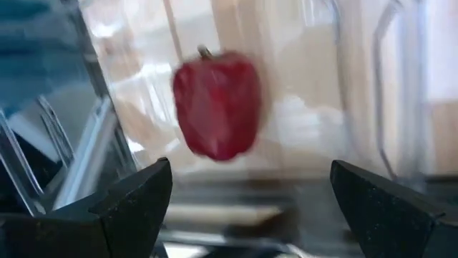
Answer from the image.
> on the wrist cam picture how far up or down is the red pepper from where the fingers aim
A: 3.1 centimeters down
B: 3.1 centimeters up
B: 3.1 centimeters up
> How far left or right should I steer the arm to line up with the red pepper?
1.9 centimeters to the left
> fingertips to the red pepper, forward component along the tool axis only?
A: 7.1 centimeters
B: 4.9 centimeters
B: 4.9 centimeters
